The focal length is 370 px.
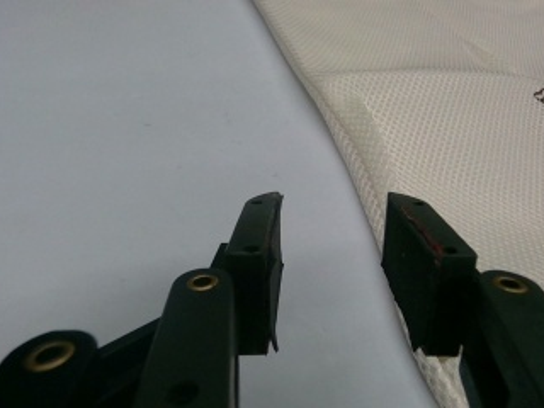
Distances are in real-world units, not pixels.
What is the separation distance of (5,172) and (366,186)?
182 millimetres

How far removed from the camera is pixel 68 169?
0.624ft

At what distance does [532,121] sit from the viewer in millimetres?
245

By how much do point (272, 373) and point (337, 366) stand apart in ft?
0.086

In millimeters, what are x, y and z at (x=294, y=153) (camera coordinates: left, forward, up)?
(-14, 217, 30)

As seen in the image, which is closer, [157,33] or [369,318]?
[369,318]

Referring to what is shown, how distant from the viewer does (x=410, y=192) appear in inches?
8.15

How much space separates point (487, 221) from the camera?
20.3 cm

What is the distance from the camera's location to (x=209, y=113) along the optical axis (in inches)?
9.02

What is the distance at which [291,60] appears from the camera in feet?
0.894

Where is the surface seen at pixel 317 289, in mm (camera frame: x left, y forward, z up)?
(-21, 166, -39)

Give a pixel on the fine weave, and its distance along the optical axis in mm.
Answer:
(483, 162), 228 mm

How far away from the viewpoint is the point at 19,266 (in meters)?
0.157

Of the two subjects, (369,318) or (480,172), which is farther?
(480,172)

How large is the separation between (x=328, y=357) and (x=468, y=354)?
0.084 metres

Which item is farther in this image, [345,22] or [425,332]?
[345,22]

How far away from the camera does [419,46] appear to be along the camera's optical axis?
0.318 meters

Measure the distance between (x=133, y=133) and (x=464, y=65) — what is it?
273 millimetres
